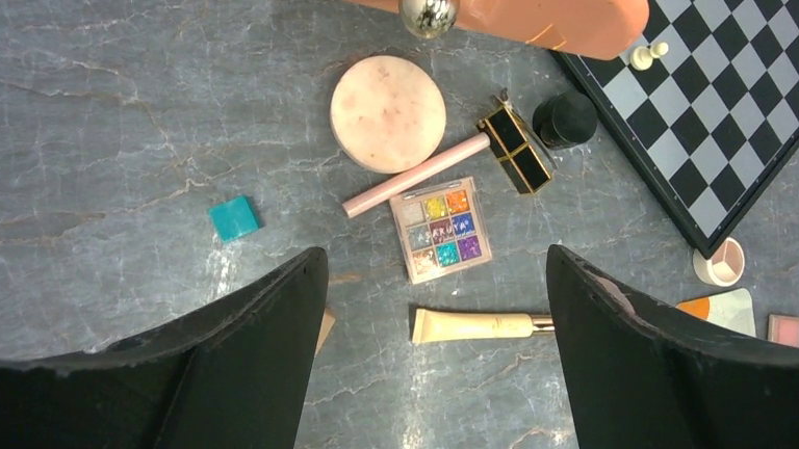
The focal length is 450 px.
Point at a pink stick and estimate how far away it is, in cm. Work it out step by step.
Location: (416, 175)
Opposite edges: (345, 211), (488, 137)
Span in pixels = sqrt((488 - 345)**2 + (211 - 137)**2) = 161 px
Real span ~ 12.9 cm
Depth = focal length * real span / span in pixels = 450 * 12.9 / 161 = 36.1 cm
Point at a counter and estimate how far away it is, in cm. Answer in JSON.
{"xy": [118, 106], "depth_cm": 29.8}
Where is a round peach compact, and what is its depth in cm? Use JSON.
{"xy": [388, 112], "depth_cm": 34.2}
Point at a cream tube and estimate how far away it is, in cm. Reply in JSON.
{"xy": [477, 325], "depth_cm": 35.4}
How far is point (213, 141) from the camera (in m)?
0.316
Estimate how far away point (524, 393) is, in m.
0.382
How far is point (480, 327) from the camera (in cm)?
35.5
